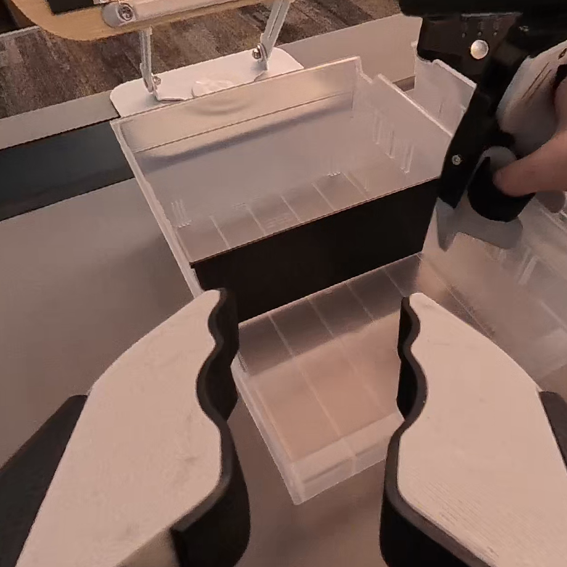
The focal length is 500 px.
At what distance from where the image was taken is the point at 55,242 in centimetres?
46.0

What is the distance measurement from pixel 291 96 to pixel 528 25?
0.207 meters

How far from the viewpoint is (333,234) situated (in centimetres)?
33.6

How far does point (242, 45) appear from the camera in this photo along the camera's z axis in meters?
2.323

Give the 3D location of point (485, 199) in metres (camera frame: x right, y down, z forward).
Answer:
(0.120, -0.048, 0.289)

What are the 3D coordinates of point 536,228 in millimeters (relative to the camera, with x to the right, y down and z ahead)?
(149, -31, 283)

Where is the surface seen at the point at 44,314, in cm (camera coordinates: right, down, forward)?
(-18.4, 2.7, 40.4)

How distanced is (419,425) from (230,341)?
0.059 metres

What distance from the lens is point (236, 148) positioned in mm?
430

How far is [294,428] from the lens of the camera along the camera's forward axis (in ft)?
1.047

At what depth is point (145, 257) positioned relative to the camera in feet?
1.439

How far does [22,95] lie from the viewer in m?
2.151

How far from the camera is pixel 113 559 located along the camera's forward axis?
2.48 inches

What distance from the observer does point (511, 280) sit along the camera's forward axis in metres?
0.322
